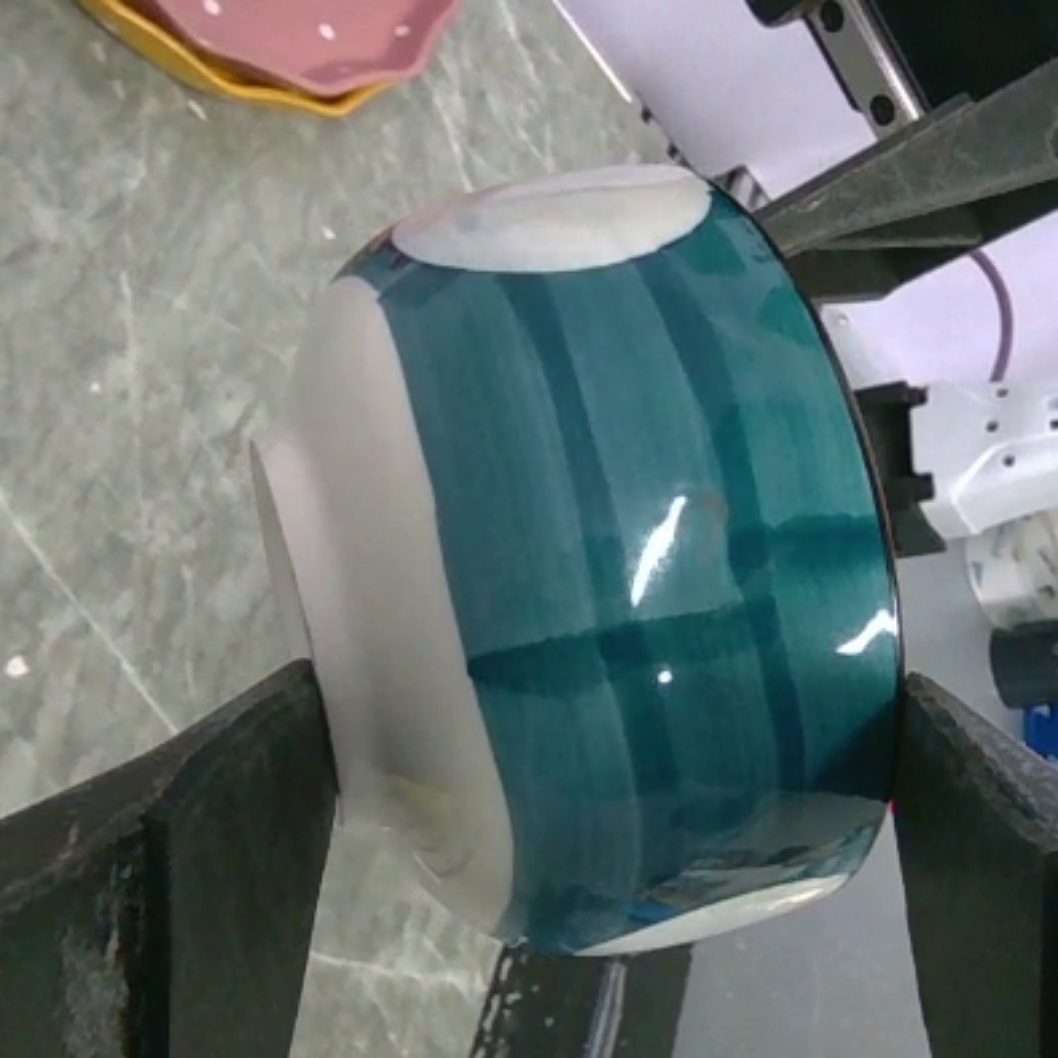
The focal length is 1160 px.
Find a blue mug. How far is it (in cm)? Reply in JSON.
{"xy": [581, 546], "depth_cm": 12.2}
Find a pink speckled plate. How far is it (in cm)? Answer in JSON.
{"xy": [326, 25], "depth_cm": 47.4}
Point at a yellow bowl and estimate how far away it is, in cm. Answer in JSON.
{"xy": [138, 30], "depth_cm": 40.9}
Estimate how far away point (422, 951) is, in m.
0.448
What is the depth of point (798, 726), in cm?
13.2
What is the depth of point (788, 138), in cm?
77.0
